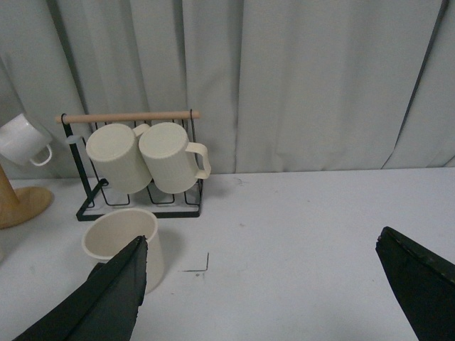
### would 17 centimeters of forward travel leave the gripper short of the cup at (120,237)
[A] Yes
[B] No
A

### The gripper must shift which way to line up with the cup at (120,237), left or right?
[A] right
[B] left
B

